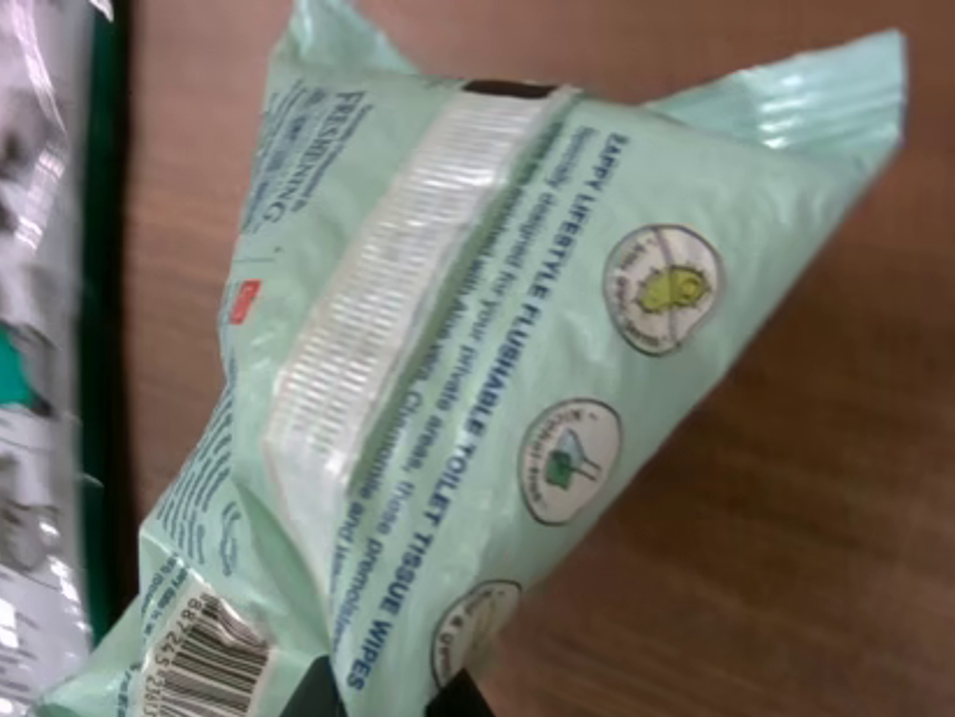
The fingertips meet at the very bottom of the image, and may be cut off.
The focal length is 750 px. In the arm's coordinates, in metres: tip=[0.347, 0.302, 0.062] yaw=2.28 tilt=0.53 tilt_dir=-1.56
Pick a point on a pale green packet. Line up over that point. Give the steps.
Pale green packet: at (525, 254)
Spot straight below the gripper: (531, 552)
Gap right in the image ≈ 0.017 m
Gap up in the image ≈ 0.054 m
Image right, in the arm's axes = (cos(yaw), sin(yaw)) = (cos(2.28), sin(2.28)) = (-0.651, 0.759)
Image up, in the arm's axes = (-sin(yaw), cos(yaw)) = (-0.759, -0.651)
Move = gap right * image right + gap up * image up = 0.017 * (-0.651, 0.759) + 0.054 * (-0.759, -0.651) = (-0.052, -0.022) m
Target = tip + move = (0.347, 0.302) + (-0.052, -0.022) = (0.295, 0.280) m
Distance to move = sqrt((-0.052)^2 + (-0.022)^2) = 0.056 m
Lined up before moving (within 0.02 m)? 0.056 >= 0.02, so no
